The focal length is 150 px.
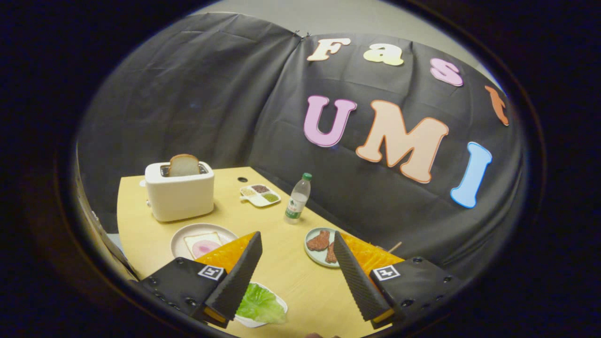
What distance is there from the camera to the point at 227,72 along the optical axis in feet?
2.082

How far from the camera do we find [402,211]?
520 mm

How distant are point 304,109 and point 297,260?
0.796 metres

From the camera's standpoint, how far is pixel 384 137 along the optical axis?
0.540 metres

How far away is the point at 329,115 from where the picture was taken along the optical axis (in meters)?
0.686

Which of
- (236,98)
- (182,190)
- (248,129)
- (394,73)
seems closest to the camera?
(182,190)

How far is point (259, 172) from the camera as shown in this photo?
100.8 cm

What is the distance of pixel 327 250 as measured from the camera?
1.542 ft

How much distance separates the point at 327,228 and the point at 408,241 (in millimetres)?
382

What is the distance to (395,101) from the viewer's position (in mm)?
485

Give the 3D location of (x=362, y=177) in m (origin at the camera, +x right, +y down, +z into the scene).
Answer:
(0.244, 0.014, 0.622)

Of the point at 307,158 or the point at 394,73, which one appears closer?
the point at 394,73

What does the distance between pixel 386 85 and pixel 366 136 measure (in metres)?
0.299

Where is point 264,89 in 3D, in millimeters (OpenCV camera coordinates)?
(-271, -663, 865)

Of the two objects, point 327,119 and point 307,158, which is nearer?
point 327,119

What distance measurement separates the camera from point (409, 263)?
61 mm

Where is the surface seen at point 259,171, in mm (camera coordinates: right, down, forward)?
(-303, -29, 1009)

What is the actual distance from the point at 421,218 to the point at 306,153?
0.655m

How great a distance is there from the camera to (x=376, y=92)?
525 mm

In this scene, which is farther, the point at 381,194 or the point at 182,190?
the point at 381,194

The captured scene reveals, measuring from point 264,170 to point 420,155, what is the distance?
34.71 inches

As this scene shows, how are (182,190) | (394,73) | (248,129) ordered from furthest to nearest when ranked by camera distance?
(248,129)
(394,73)
(182,190)

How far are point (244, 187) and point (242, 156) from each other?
1.391ft
